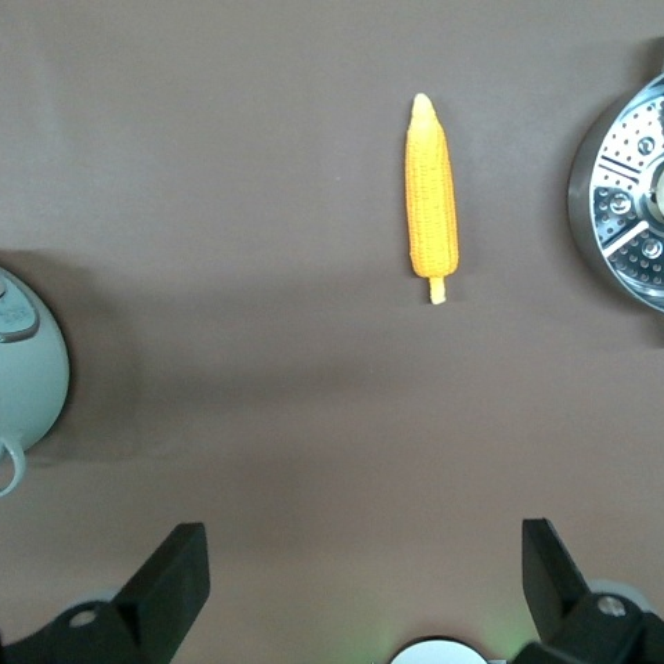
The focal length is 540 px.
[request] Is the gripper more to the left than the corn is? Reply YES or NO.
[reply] YES
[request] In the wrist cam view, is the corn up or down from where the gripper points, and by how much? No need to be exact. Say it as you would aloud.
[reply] up by one hundred seventy millimetres
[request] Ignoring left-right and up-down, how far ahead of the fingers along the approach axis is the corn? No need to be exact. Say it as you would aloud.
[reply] three hundred ninety millimetres
